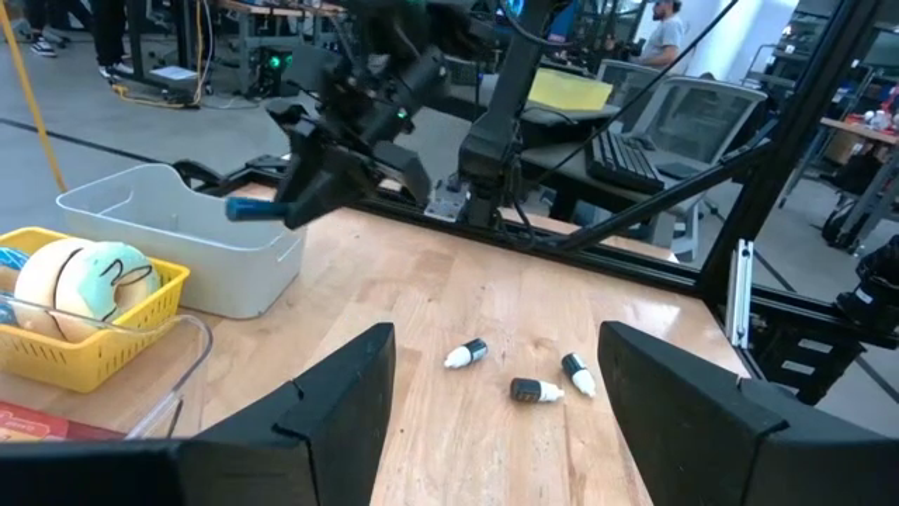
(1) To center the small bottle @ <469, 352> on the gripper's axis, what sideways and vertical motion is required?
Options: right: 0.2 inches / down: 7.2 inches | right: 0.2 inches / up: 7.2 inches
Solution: right: 0.2 inches / down: 7.2 inches
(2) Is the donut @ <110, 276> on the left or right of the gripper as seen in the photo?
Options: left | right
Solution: left
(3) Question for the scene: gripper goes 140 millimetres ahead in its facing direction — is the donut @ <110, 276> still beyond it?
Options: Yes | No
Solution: Yes
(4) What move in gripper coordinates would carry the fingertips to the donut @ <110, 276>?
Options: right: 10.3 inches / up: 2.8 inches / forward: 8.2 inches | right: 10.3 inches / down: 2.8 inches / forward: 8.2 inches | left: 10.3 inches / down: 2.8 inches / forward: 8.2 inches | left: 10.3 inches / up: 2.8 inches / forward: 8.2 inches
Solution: left: 10.3 inches / down: 2.8 inches / forward: 8.2 inches
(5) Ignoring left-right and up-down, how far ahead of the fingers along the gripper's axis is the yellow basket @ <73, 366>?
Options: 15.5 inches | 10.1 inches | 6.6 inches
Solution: 6.6 inches
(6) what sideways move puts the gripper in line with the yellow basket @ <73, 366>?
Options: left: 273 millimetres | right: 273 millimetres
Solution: left: 273 millimetres
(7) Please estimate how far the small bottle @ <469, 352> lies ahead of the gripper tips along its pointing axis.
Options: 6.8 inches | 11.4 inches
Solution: 11.4 inches
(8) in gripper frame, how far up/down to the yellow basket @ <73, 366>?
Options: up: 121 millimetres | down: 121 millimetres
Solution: down: 121 millimetres
